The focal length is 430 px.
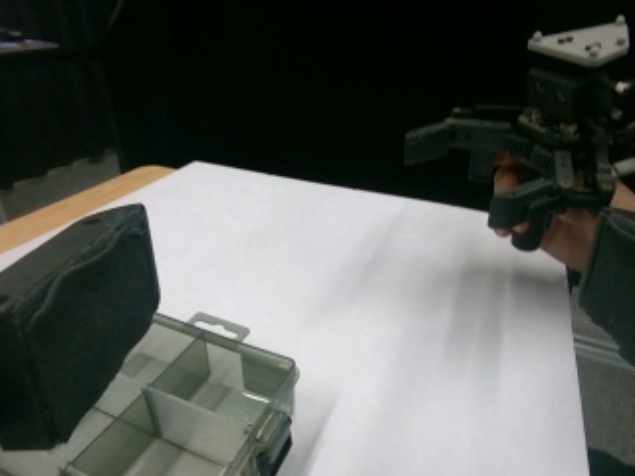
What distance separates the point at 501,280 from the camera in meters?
0.39

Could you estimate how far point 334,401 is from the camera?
10.66 inches

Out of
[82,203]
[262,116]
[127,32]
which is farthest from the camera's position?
[127,32]

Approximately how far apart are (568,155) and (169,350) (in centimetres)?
29.2

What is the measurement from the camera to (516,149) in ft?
1.02

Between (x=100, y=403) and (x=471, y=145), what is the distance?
30.7 centimetres

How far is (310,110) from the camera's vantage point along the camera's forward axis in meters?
1.09

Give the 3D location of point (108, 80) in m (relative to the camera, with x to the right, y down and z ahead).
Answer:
(-0.720, -0.544, 1.511)

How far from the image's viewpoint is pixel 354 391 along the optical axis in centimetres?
27.8

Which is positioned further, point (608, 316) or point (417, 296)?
point (417, 296)

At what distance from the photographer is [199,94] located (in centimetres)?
133.0

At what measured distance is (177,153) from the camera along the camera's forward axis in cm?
149.8

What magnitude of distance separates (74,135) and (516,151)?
9.764 ft

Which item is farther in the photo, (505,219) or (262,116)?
(262,116)

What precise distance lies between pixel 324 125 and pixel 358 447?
931 millimetres

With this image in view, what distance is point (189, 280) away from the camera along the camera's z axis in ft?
1.27

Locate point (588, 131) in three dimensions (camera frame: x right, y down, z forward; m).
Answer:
(0.184, -0.072, 0.283)

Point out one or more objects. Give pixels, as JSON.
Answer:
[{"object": "box", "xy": [185, 395]}]
